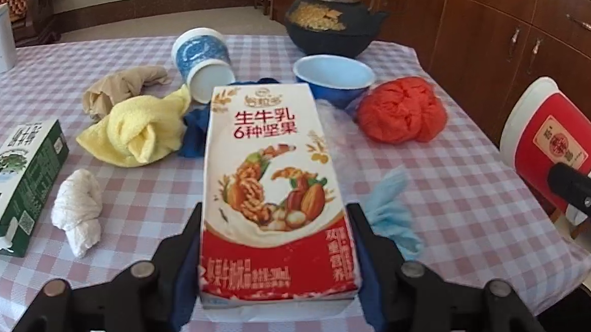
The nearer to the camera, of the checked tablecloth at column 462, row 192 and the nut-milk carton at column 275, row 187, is the nut-milk carton.
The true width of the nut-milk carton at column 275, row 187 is 4.9 centimetres.
